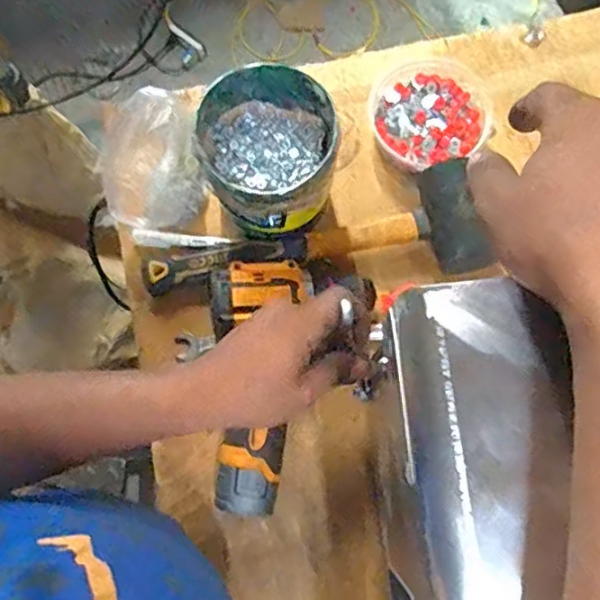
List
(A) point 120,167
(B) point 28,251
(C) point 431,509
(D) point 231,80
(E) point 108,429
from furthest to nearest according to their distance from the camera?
(B) point 28,251 > (A) point 120,167 > (D) point 231,80 > (E) point 108,429 > (C) point 431,509

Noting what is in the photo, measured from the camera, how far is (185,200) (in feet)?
1.860

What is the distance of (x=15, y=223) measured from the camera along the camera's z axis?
1.045m

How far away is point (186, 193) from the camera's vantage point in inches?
22.25

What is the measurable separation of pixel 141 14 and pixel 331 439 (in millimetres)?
1436

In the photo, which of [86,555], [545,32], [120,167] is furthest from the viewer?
[545,32]

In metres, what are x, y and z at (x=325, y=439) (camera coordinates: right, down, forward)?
(0.023, 0.124, 0.535)

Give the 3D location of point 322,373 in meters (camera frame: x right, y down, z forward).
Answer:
(0.015, 0.050, 0.412)

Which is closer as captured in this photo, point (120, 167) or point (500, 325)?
point (500, 325)

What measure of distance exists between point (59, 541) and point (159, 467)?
22.0cm

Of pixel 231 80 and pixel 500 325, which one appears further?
pixel 231 80

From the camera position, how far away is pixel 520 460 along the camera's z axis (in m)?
0.240

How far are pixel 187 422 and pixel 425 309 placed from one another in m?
0.193

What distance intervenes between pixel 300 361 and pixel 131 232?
10.21 inches

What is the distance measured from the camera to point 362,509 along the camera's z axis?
0.522 metres

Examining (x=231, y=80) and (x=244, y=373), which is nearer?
(x=244, y=373)

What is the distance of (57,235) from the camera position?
1.066 meters

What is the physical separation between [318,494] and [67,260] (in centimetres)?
70.0

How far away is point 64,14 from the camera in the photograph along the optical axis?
5.041ft

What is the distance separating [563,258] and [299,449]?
35.7 cm

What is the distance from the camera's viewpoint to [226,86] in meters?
0.477

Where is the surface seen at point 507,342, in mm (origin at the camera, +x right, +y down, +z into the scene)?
(87, 18, 254)

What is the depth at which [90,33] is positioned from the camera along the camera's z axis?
5.224 ft
